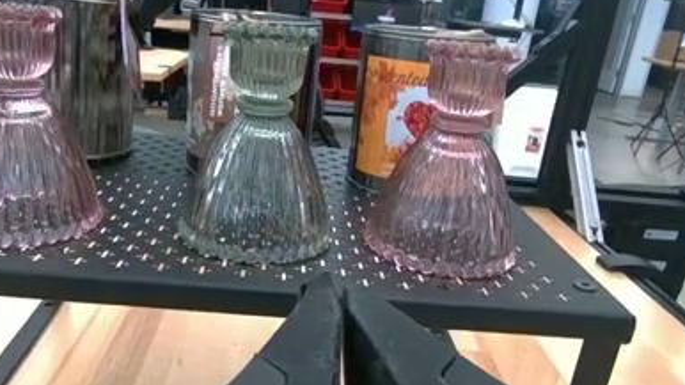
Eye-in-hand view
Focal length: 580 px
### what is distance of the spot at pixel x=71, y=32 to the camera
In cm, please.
28.4 cm or so.

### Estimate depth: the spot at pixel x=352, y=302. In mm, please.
Depth: 95 mm.

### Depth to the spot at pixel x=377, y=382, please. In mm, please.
80 mm from the camera.

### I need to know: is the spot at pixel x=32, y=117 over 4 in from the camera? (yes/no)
Yes.

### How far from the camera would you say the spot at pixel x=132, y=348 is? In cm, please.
Close to 38.0 cm.

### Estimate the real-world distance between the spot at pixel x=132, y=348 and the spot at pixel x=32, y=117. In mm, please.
Best guess: 214 mm.

